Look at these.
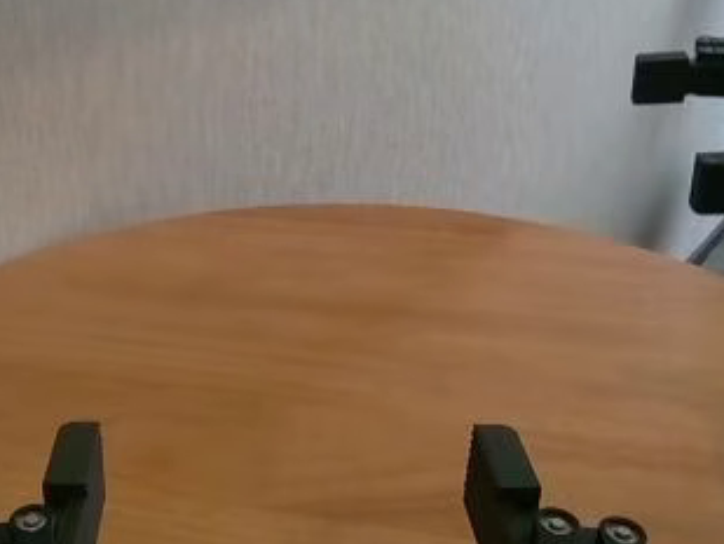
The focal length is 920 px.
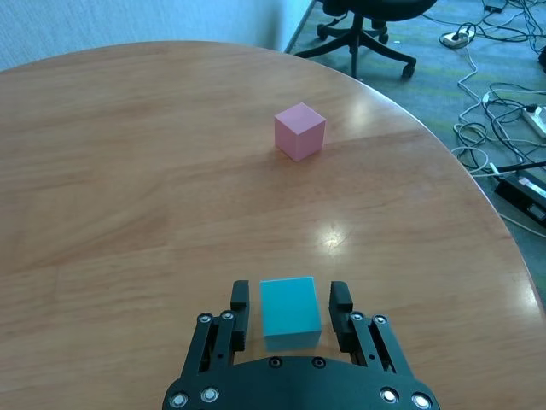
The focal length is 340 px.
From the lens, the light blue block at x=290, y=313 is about 17.2 cm away.
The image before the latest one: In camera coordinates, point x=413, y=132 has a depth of 94.7 cm.
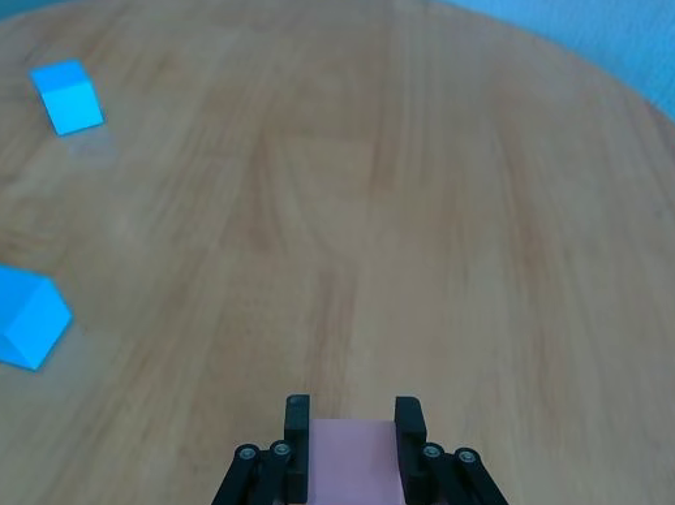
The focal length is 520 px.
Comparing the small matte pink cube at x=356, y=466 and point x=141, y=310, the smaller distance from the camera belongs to the small matte pink cube at x=356, y=466.
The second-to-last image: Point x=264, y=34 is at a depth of 142.5 cm.
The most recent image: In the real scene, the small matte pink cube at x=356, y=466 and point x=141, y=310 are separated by 13.8 cm, point to point.
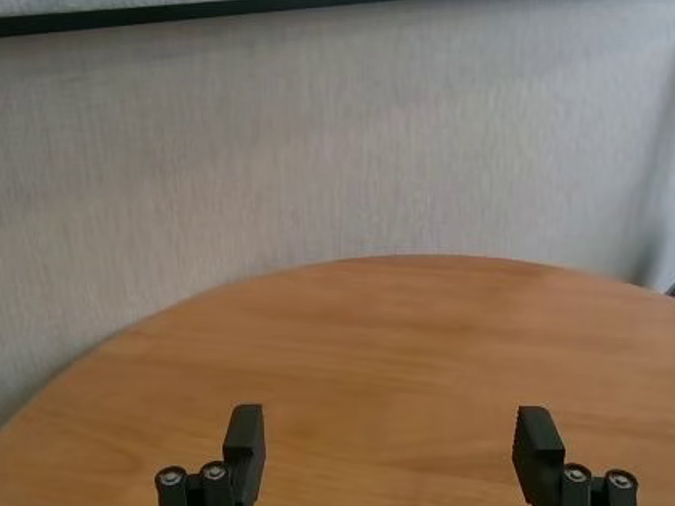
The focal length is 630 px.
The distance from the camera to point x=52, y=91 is 43.9 cm.
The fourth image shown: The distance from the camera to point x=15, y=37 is 41.2 cm.
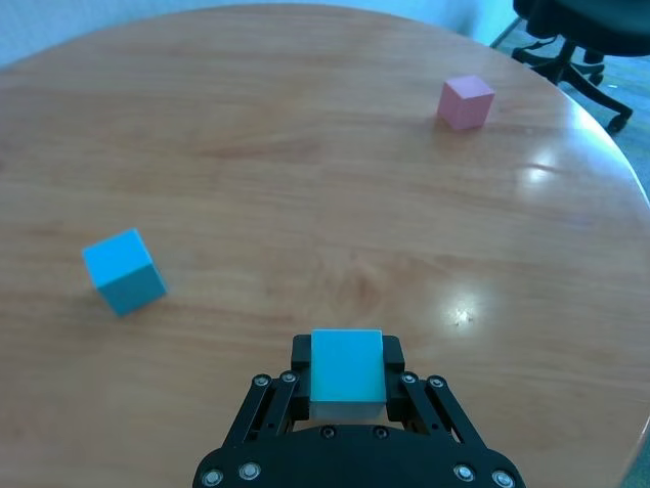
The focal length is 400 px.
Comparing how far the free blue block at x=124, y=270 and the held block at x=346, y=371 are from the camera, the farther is the free blue block.
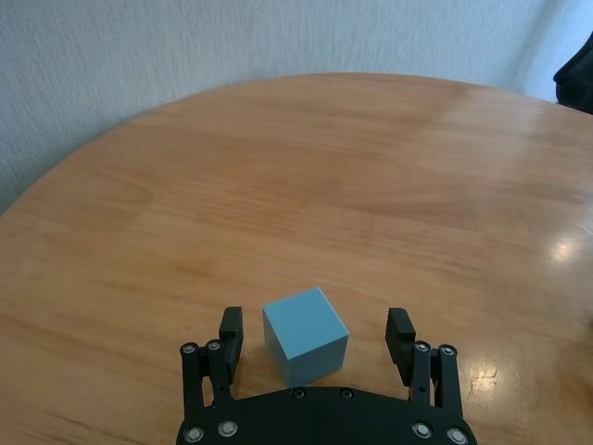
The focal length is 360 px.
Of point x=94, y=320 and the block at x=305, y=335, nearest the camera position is the block at x=305, y=335.
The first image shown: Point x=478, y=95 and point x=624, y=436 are 66.0 cm apart.
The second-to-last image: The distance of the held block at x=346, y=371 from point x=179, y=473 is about 9.1 cm.
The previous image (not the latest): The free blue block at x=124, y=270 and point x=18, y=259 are 9.9 cm apart.
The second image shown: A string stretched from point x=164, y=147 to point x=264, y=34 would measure 132.3 cm.
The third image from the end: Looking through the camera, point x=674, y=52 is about 142.0 cm away.
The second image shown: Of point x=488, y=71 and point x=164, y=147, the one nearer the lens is point x=164, y=147.
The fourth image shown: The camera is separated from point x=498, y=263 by 62.3 cm.
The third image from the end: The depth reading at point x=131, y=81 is 48.1 cm.
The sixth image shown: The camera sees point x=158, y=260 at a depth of 23.4 cm.
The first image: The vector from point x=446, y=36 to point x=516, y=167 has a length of 30.2 cm.
